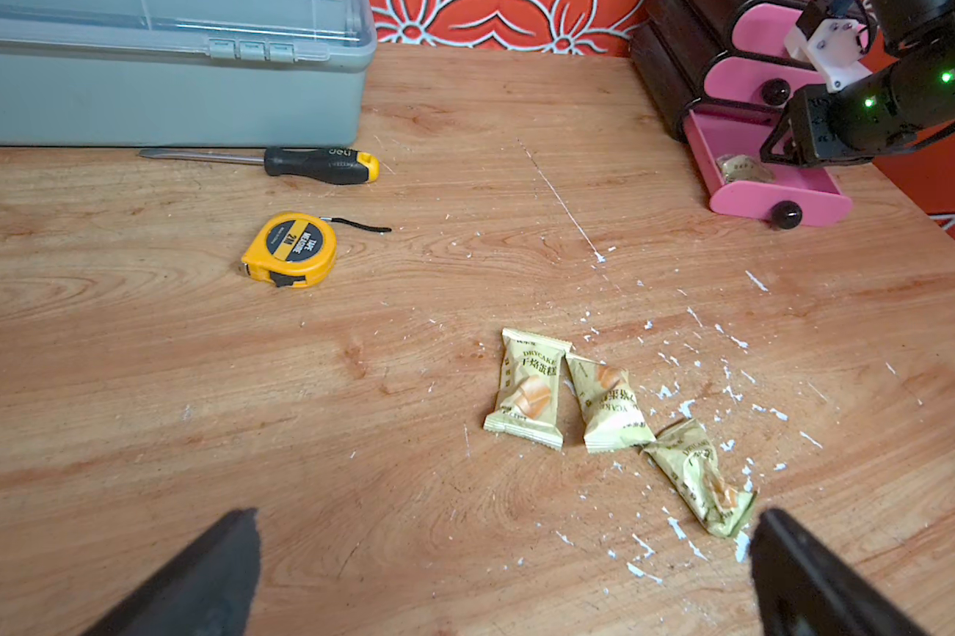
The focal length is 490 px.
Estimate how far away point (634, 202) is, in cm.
53.9
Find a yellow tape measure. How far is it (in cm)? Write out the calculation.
Position in the image: (288, 258)
Edges: (310, 286), (319, 217)
Apparent span = √((319 − 310)² + (286 − 217)²) = 70 px
Physical span ≈ 5.5 cm
Depth = focal length × physical span ÷ apparent span = 490 × 5.5 ÷ 70 = 38.5 cm
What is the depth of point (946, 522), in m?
0.375
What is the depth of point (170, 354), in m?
0.323
